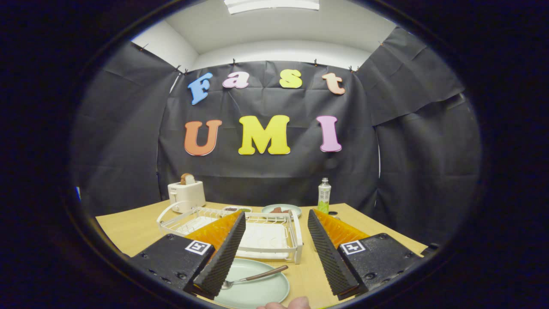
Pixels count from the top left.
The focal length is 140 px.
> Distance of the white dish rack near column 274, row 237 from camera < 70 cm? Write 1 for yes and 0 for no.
1
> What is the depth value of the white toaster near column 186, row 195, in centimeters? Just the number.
52
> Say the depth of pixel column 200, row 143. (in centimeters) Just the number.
88
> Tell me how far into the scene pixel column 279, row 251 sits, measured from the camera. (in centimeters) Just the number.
22
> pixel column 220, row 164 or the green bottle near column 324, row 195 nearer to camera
green bottle near column 324, row 195
